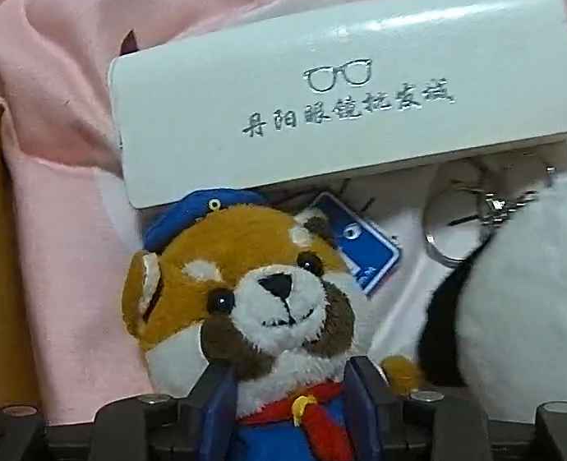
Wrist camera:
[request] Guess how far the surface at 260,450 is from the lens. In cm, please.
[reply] 15.6
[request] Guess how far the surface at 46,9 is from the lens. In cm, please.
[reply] 22.7
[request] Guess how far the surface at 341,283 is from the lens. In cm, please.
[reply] 16.7
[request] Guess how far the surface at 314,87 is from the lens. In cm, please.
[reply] 19.1
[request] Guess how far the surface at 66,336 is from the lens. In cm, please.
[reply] 19.2
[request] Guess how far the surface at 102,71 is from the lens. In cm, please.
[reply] 21.2
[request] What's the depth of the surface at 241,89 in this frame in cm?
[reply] 19.4
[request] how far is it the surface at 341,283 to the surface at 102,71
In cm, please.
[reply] 11.8
